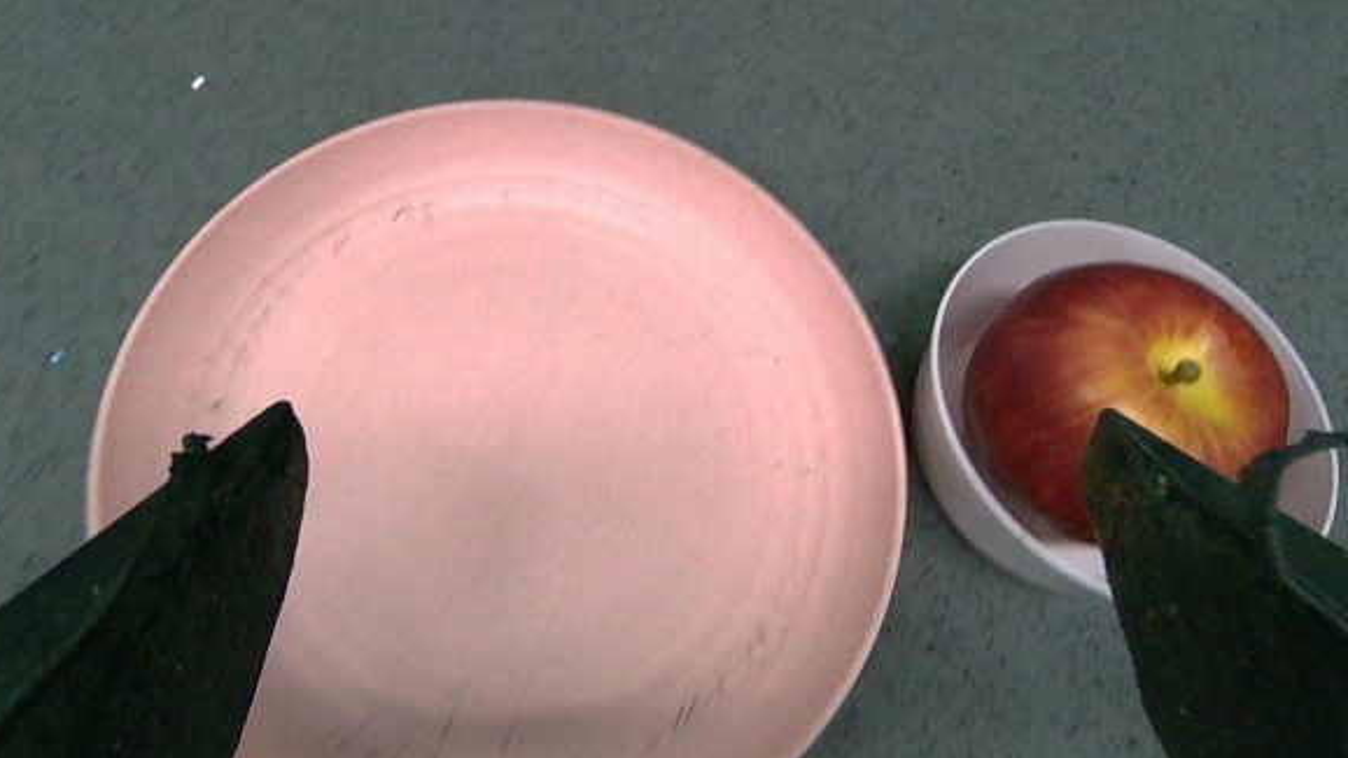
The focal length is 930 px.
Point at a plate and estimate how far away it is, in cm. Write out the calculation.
Pixel: (497, 446)
Edge pixels: (89, 459), (906, 459)
Size in pixels = 906 − 89 = 817 px
Actual size ≈ 22.0 cm
Depth = focal length × actual size / size in pixels = 930 × 22.0 / 817 = 25.0 cm
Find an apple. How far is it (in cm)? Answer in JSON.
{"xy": [1127, 376], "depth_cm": 23.4}
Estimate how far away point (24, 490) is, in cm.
26.3
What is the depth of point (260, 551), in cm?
9.0
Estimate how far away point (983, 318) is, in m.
0.292
